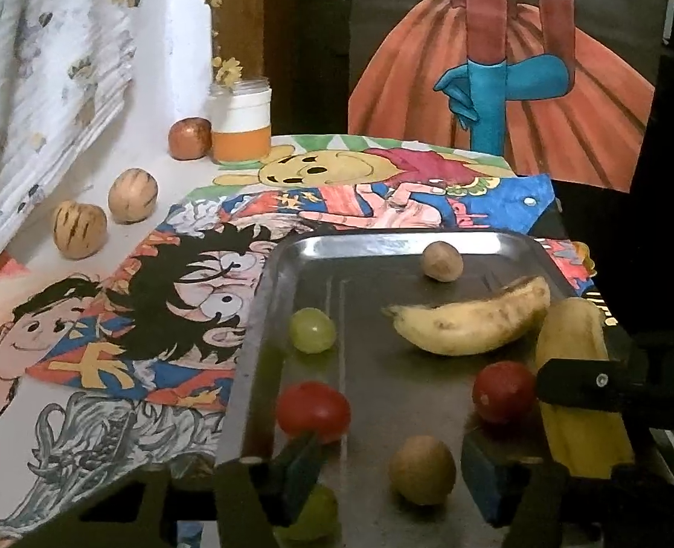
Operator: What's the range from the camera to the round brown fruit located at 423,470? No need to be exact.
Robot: 0.15m.
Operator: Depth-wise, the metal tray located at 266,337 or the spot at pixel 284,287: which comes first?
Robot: The metal tray located at 266,337.
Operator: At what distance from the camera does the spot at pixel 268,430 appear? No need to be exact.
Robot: 0.20m.
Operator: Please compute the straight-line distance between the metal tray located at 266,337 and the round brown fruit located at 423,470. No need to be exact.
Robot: 0.12m.
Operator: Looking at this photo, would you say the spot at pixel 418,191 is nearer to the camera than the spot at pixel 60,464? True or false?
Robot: False.
